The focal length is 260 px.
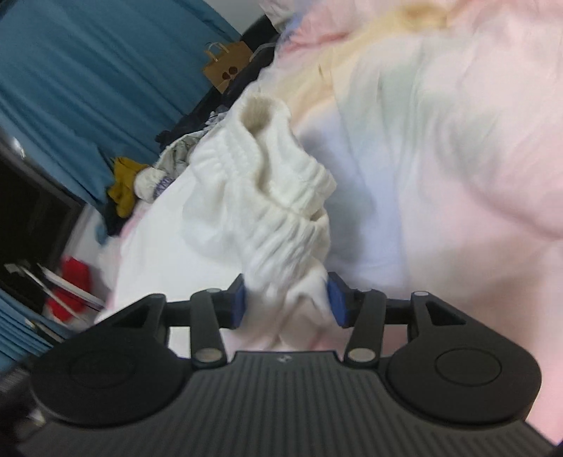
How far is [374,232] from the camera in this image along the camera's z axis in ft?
0.639

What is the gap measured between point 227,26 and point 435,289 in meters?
2.030

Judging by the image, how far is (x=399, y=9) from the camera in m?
0.278

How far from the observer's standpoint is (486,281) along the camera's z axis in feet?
0.386

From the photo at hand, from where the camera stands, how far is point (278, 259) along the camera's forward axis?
11.5 centimetres

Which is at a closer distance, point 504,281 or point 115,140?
point 504,281

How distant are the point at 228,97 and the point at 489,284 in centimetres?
102.6

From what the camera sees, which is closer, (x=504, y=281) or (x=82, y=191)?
(x=504, y=281)

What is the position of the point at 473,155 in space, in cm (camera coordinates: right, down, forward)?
(13.3, -4.7, 14.8)

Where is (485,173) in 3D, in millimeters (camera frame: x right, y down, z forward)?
(136, -33, 140)

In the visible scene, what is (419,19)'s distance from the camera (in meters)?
0.252

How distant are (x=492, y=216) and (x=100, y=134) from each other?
1.743 m

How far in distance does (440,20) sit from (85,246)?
190.7 cm

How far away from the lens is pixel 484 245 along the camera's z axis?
0.128 metres

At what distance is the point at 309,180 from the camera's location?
124 mm

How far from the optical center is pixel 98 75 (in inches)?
44.03

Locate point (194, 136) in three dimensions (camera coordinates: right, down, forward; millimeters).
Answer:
(-425, -390, 1110)

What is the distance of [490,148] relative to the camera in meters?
0.136

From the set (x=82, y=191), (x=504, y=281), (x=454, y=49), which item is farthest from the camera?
(x=82, y=191)

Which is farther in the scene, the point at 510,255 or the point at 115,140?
the point at 115,140

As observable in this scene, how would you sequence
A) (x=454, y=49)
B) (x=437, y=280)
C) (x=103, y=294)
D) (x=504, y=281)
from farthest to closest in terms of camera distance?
1. (x=103, y=294)
2. (x=454, y=49)
3. (x=437, y=280)
4. (x=504, y=281)

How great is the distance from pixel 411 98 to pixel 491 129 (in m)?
0.088

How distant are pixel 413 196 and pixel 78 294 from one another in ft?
5.222
